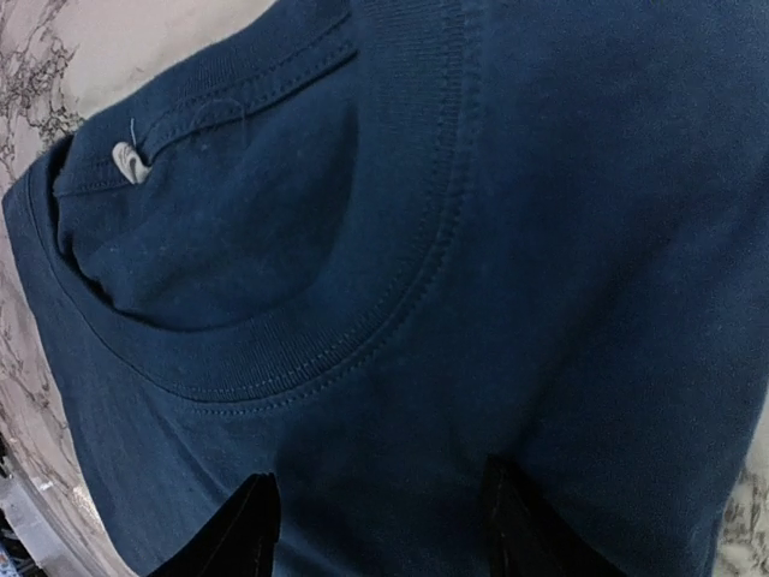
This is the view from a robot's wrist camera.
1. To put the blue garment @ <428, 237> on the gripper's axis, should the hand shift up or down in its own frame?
up
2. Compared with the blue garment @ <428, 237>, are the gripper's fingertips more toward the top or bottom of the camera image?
bottom
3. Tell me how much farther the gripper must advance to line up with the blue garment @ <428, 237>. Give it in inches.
0.8
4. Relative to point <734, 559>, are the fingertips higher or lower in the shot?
higher
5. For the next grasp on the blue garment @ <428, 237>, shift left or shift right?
right
